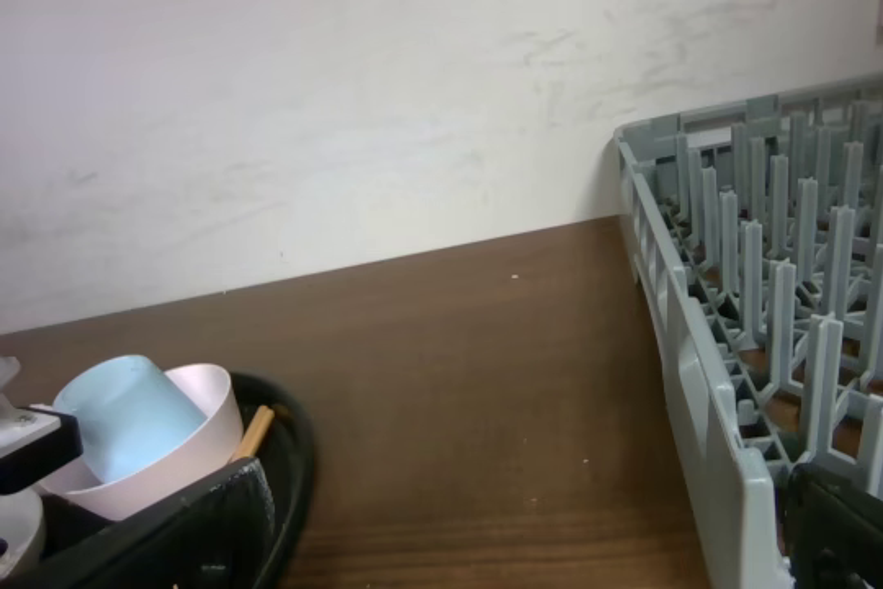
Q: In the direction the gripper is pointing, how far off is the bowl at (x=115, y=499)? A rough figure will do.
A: about 16 cm
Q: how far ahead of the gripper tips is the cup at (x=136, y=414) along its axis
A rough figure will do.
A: about 19 cm
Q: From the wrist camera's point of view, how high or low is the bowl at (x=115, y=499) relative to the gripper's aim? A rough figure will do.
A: 17 cm down
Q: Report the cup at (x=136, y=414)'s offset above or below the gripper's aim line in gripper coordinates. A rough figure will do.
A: 14 cm down
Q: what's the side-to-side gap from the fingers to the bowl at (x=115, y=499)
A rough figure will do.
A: 24 cm left
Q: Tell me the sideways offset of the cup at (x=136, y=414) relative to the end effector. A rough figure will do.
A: 24 cm left
